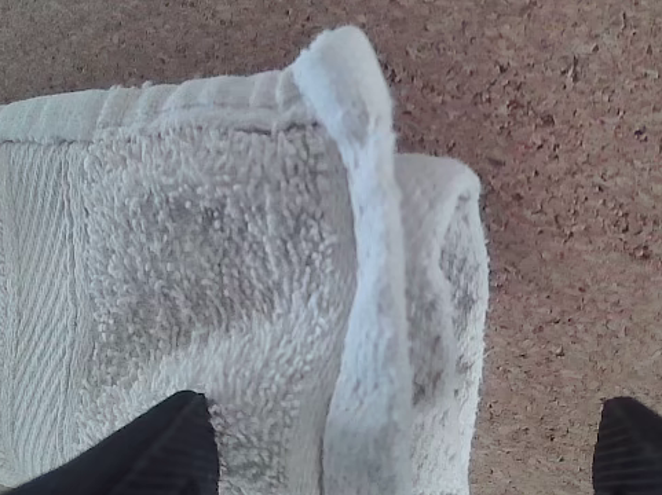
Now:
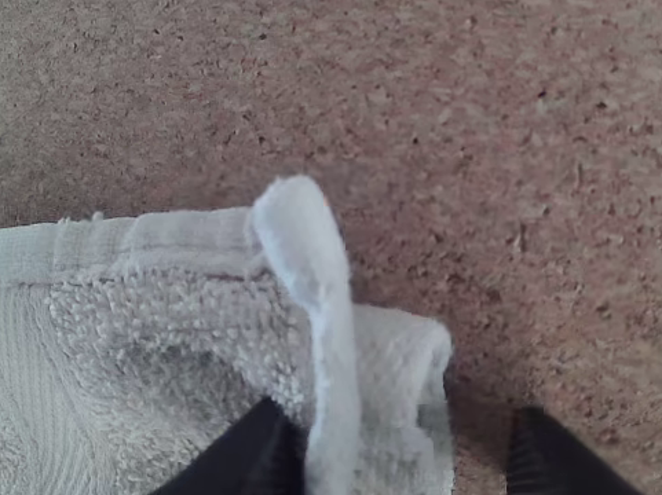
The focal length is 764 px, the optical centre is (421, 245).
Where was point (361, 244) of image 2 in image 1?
[433, 73]
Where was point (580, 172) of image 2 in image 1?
[624, 18]
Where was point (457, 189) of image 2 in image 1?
[522, 28]
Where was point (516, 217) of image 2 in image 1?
[570, 53]
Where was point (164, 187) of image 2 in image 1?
[249, 29]
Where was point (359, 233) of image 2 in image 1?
[433, 64]
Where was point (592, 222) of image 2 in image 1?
[633, 58]
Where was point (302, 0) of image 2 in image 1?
out of view
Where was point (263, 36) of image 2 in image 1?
out of view
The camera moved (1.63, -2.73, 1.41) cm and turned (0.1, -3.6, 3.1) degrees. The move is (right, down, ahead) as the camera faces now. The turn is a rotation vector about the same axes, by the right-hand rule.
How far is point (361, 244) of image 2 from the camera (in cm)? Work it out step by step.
Same point in image 1: (433, 73)
Lens distortion: small
With the camera's turn undone = (433, 73) rotated by (-0.1, 3.6, -3.1) degrees = (472, 72)
Parallax in y = 72 − 244 = -172 px
Pixels from centre = 72 − 245 = -173 px
Depth = (focal length × move down − pixels from centre × move ahead) ÷ parallax = (764 × (-2.73) − (-173) × 1.41) ÷ (-172) = (-2085.72 − (-243.93)) ÷ (-172) = -1841.79 ÷ (-172) = 10.7 cm
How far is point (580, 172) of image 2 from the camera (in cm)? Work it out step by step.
Same point in image 1: (624, 18)
Lens distortion: too large to triangulate
Depth by eye ≈ 9.2 cm
